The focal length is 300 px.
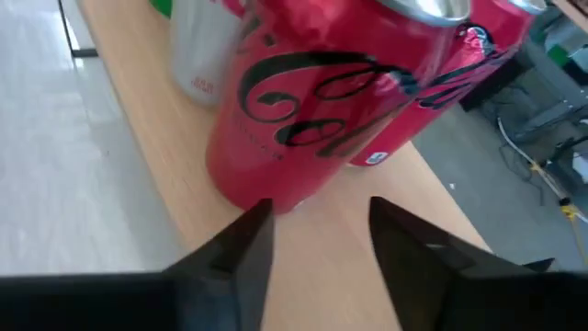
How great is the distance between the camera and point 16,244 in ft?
0.75

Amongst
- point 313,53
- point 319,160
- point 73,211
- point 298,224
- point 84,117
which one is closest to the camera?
point 313,53

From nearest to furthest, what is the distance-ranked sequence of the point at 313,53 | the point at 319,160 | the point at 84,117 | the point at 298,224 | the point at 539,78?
the point at 313,53 → the point at 319,160 → the point at 298,224 → the point at 84,117 → the point at 539,78

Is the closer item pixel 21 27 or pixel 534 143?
pixel 21 27

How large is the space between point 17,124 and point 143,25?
0.18 meters

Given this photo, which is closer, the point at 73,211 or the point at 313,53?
the point at 313,53

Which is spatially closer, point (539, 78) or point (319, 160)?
point (319, 160)

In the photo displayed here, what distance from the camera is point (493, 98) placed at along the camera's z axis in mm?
2584

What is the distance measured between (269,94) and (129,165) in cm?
24.7

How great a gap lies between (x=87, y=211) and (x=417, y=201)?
0.28 metres

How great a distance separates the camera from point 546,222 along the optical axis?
1.99m

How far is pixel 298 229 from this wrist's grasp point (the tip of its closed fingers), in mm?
63

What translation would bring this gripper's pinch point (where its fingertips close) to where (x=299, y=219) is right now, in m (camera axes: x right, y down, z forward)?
(-0.007, 0.012, 0.063)

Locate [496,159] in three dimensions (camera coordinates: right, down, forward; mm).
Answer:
(1484, -47, 2155)

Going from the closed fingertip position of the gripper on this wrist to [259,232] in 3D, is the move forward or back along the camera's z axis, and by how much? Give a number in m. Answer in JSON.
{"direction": "back", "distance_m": 0.032}

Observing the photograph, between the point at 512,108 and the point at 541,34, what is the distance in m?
0.59

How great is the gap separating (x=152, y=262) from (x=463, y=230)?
25.8cm

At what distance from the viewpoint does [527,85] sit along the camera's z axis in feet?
8.19

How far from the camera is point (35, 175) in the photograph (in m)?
0.26

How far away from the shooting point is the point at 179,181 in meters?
0.15

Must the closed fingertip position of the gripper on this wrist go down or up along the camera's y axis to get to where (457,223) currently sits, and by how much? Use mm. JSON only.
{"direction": "down", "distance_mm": 26}

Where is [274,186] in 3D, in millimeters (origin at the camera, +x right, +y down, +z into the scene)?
(-9, 9, 136)

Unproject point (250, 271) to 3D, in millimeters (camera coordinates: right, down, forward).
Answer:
(-10, 25, 70)

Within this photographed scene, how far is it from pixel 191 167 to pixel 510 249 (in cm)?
206.8

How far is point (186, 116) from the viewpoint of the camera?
0.574ft

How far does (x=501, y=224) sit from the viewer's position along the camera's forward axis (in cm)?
177.6

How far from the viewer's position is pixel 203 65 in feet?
0.51
